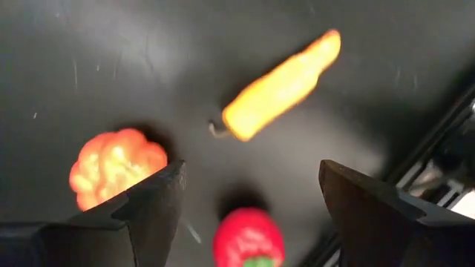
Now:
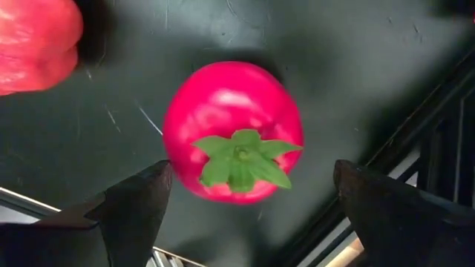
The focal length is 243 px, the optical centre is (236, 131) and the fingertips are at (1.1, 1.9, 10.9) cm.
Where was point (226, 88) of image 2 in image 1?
[248, 227]
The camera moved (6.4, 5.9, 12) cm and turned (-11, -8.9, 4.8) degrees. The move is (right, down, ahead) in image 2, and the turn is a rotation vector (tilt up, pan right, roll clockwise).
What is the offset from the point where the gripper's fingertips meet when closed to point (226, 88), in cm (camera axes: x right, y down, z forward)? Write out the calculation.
Same point in image 1: (248, 227)
Lens distortion: small
With the camera's turn undone = (248, 227) rotated by (11, 8.9, -4.8) degrees = (291, 175)
Disparity in y = 175 - 88 = 87 px
Pixels from centre = 175 - 131 = 44 px
Depth = (focal length * move down - pixels from centre * move ahead) / disparity = (243 * 5.9 - 44 * 12) / 87 = (1433.7 - 528) / 87 = 905.7 / 87 = 10.4 cm
Right of the camera = (x - centre x) * depth / focal length = (226 - 236) * 10.4 / 243 = -0.4 cm
Down from the camera = (y - centre y) * depth / focal length = (88 - 131) * 10.4 / 243 = -1.8 cm
Offset = (right, down, depth) - fingertips = (-0.4, -1.8, 10.4) - (1.1, 1.9, 10.9) = (-1.5, -3.7, -0.5) cm
Would the fingertips close on that exact spot? no
